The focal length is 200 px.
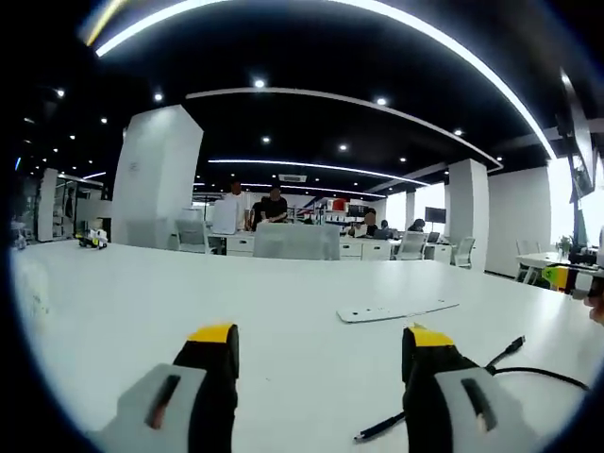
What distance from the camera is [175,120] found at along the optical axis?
1877 mm

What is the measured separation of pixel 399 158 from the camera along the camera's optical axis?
4528mm

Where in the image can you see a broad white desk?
[142,310]

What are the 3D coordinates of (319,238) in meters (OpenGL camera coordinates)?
(0.013, -0.033, -1.042)

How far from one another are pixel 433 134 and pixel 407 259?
2.620m

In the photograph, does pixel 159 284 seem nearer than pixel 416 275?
Yes

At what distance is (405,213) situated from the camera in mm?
5805

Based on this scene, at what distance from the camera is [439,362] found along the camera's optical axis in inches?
2.49

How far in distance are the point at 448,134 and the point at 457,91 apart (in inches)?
36.66

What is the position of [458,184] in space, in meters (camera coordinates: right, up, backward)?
(3.119, 1.046, -3.493)

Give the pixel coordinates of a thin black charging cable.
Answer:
[529,369]

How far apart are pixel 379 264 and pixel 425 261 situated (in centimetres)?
33.0

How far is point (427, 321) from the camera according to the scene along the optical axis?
30.2 cm

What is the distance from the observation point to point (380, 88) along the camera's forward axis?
7.134ft

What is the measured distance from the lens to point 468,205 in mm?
3202

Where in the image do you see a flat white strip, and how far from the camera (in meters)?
(396, 309), 0.365 meters

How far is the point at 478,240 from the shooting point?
3111 mm

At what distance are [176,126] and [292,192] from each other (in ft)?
11.733

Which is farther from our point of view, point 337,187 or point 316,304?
point 337,187

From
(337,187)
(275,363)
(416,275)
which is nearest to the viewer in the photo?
(275,363)
